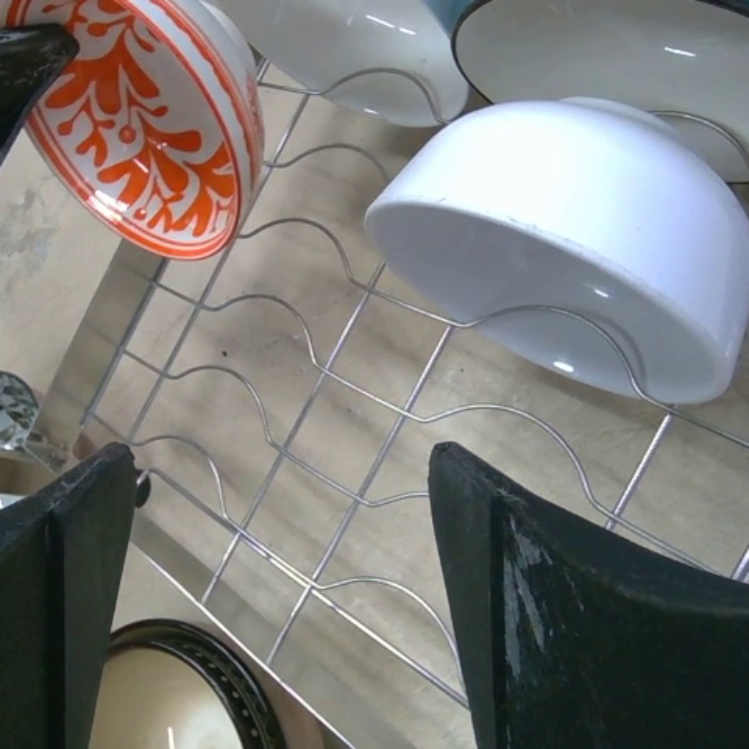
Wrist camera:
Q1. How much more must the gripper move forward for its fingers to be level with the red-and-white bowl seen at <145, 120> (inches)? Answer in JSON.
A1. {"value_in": 6.7}

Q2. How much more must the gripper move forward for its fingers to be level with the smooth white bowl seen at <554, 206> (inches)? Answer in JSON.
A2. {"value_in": 2.6}

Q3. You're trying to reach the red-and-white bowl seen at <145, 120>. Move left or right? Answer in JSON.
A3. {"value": "left"}

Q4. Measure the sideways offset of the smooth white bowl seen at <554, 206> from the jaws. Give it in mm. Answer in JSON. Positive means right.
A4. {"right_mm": 71}

